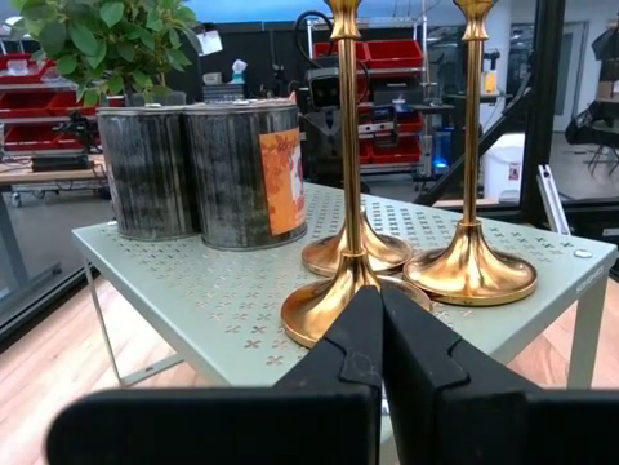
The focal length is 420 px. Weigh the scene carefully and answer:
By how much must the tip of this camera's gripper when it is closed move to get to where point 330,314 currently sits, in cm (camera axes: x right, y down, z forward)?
(-1.0, 1.4, 6.4)

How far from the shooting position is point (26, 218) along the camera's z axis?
4.246 meters

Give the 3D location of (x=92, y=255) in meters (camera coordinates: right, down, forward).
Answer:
(-0.149, 0.016, 0.299)

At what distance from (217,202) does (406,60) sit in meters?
4.885

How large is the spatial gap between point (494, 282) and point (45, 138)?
5.693 m

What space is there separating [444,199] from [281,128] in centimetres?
73.3

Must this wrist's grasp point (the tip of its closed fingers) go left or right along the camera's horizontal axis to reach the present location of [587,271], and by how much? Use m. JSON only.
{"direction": "right", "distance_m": 0.129}

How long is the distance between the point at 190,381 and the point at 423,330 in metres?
0.366

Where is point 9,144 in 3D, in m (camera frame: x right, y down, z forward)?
(-3.301, -0.976, 4.861)

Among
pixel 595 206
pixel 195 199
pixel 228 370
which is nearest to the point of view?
pixel 228 370

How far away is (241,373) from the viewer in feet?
0.501

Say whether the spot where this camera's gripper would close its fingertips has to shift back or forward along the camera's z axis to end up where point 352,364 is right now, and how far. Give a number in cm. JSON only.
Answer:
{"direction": "back", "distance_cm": 4.3}

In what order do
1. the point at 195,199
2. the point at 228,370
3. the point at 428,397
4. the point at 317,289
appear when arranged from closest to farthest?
the point at 428,397 → the point at 228,370 → the point at 317,289 → the point at 195,199

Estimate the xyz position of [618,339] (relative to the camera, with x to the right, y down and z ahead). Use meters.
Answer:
(0.316, 0.109, 0.398)

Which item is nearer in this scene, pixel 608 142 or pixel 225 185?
pixel 225 185

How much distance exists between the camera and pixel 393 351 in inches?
3.20

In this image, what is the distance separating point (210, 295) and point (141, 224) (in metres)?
0.117

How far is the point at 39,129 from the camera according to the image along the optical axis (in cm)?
489.3

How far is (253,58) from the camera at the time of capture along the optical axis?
497.4 centimetres

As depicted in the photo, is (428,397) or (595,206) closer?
(428,397)

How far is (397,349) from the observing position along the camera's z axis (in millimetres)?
79

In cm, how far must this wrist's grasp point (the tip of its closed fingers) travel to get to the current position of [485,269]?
10.9

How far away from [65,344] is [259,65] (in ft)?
16.290

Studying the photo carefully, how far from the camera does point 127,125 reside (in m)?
0.286

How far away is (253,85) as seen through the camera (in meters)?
5.030

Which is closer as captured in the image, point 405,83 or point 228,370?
point 228,370

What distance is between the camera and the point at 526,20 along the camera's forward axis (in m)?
4.071
